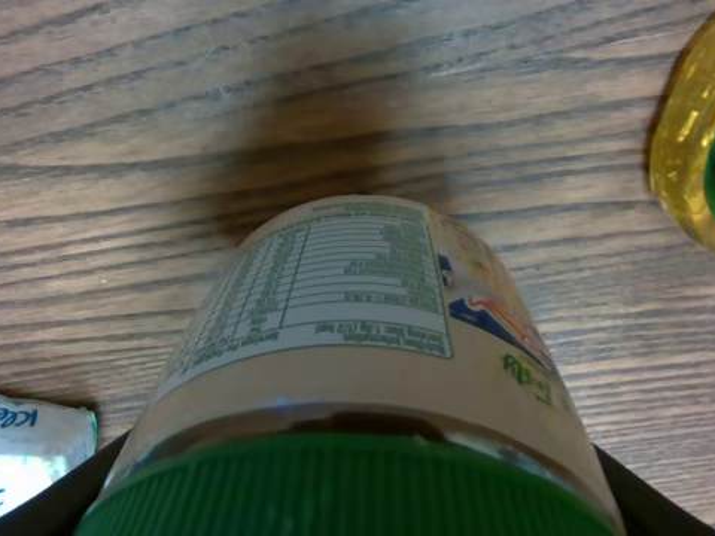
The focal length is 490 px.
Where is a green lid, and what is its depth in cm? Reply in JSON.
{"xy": [346, 484], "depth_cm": 4.5}
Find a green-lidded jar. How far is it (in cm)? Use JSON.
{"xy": [359, 411], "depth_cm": 5.1}
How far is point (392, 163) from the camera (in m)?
0.12
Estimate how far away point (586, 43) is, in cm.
10.9
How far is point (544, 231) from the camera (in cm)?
12.7
